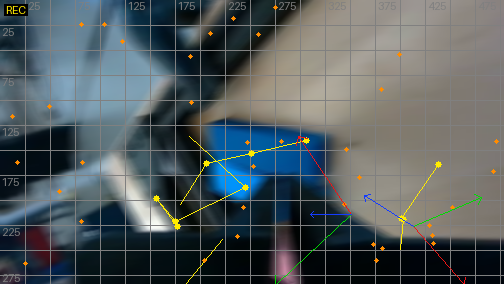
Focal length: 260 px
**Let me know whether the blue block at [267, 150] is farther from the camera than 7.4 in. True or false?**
false

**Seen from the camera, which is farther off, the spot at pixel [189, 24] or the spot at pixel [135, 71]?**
the spot at pixel [135, 71]

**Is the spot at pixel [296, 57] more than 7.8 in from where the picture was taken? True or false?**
false

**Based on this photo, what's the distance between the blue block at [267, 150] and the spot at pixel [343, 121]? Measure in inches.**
approx. 1.6 in

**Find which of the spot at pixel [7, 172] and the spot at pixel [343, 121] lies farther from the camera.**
the spot at pixel [7, 172]

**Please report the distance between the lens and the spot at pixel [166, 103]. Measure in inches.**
approx. 6.4 in

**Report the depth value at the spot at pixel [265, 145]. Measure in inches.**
approx. 5.4 in

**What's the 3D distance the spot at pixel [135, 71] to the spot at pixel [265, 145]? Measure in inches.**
approx. 69.8 in

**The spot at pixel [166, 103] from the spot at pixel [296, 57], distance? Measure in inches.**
approx. 3.4 in

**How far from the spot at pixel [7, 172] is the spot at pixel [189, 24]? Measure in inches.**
approx. 118.5 in

